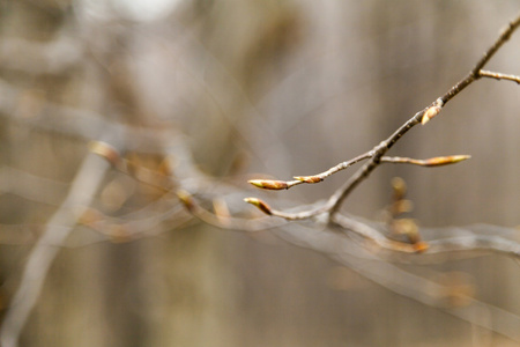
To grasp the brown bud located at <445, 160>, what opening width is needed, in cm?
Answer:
0.3 cm.
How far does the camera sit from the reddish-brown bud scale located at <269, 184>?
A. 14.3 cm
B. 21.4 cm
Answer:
B. 21.4 cm
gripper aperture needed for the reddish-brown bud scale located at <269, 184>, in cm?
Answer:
0.3 cm.
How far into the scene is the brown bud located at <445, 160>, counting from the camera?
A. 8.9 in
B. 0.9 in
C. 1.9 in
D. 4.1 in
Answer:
A. 8.9 in
